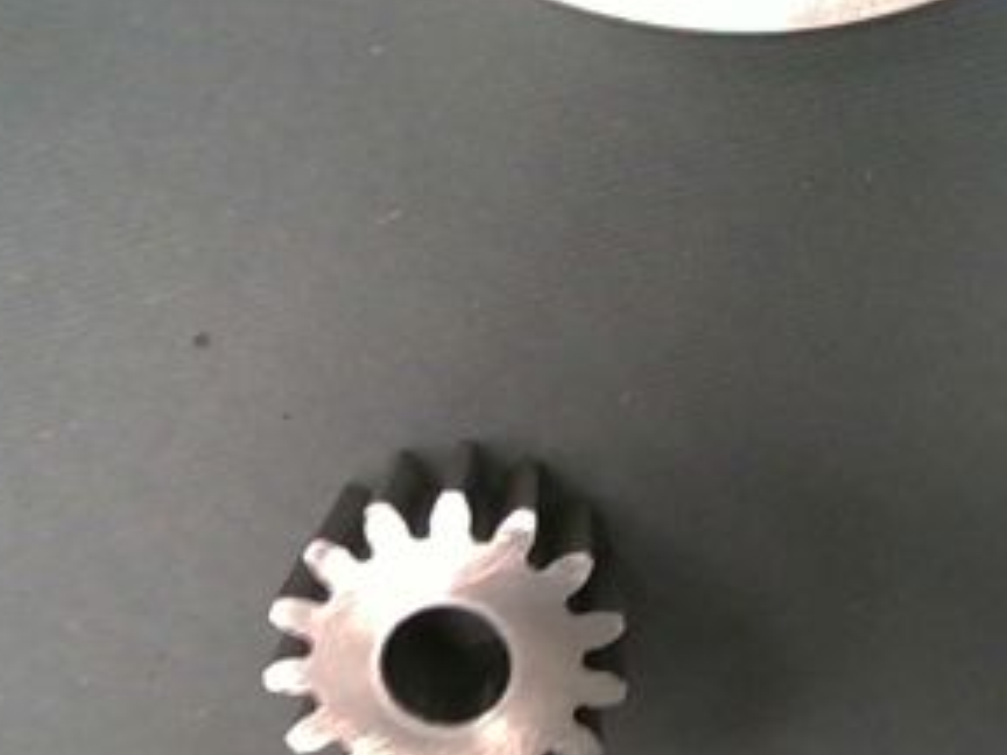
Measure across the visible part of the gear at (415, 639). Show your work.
Real size ≈ 3.9 cm
Endpoints: (288, 639), (617, 639)
Size in pixels = 617 - 288 = 329 px
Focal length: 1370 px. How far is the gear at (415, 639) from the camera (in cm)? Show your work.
Depth = focal length × real size / size in pixels = 1370 × 3.9 / 329 = 16.2 cm
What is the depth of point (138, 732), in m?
0.185
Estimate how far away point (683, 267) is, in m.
0.166
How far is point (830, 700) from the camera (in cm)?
18.7
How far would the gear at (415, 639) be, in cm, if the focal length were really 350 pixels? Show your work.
Depth = focal length × real size / size in pixels = 350 × 3.9 / 329 = 4.1 cm
